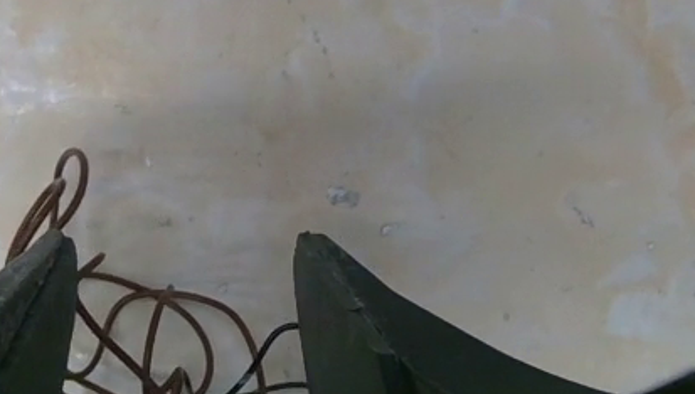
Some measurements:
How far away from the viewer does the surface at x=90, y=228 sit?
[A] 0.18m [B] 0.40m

A

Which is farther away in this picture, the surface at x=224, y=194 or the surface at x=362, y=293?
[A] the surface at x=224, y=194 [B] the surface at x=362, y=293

A

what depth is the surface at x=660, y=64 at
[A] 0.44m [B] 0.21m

B

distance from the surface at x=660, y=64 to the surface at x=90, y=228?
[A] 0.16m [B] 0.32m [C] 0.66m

A

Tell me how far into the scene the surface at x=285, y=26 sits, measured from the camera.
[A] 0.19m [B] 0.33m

A

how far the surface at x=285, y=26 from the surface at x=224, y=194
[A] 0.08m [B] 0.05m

B

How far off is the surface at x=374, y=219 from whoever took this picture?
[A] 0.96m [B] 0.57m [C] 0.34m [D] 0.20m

D

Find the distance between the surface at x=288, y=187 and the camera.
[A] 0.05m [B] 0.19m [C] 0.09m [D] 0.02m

B

